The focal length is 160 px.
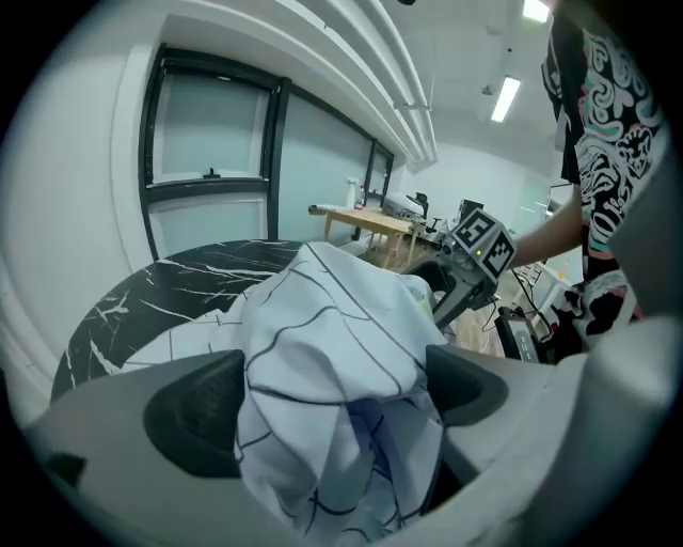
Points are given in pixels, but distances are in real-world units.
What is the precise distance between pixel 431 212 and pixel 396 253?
1.730m

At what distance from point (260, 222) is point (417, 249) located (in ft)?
9.967

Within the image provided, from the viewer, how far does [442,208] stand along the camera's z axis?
125.28 inches

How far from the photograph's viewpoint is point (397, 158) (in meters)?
2.645

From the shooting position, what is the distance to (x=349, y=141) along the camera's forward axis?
1656mm

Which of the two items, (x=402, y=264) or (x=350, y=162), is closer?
(x=350, y=162)

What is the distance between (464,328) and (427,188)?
10.854 ft

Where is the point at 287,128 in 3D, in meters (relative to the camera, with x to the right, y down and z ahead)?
(-0.418, -1.148, 1.018)

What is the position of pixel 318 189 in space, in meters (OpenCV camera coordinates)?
(-0.223, -0.867, 1.607)

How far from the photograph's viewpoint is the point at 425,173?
3179 millimetres

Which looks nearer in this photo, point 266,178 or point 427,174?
point 266,178

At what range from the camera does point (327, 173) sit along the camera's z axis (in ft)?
5.270

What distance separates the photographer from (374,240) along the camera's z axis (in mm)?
2647

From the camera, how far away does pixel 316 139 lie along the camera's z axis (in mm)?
1286

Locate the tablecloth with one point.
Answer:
(321,322)

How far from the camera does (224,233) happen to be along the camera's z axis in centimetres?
103.0

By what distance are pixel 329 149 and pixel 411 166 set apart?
2508 mm

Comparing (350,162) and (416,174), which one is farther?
(416,174)
